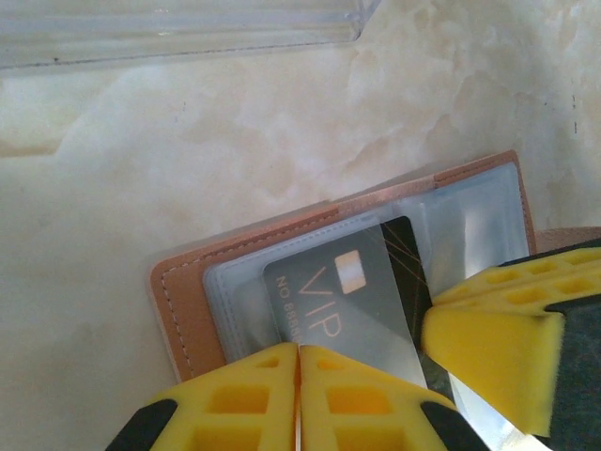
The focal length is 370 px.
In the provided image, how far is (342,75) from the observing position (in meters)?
0.119

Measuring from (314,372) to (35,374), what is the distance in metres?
0.058

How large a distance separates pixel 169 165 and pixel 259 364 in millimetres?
51

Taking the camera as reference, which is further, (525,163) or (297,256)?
(525,163)

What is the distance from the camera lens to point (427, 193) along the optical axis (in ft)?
0.427

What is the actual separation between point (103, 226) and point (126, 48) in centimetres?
4.2

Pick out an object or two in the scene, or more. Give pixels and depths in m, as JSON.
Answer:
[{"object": "grey credit card", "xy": [347, 300], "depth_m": 0.107}]

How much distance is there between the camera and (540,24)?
18.4cm

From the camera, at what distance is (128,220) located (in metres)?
0.085

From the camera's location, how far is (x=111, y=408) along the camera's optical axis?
83 mm

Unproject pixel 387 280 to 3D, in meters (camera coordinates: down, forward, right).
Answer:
(0.016, 0.114, 0.029)

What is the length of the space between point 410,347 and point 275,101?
86 millimetres

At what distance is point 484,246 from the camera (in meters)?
0.142

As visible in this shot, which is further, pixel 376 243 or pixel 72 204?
pixel 376 243

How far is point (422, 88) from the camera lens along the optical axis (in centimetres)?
13.8

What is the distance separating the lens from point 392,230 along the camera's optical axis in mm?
118

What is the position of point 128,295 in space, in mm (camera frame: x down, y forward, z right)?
(15, 85, -38)
